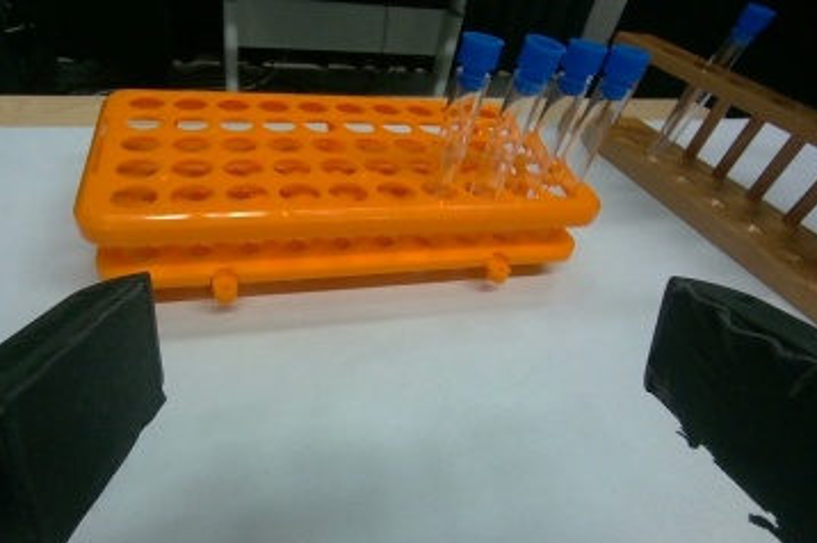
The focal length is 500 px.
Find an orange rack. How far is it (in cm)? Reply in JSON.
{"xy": [249, 188], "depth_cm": 21.9}
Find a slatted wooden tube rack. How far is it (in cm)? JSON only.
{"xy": [790, 256], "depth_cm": 30.6}
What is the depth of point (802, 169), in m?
0.441
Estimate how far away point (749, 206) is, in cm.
34.6
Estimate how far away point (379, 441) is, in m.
0.187
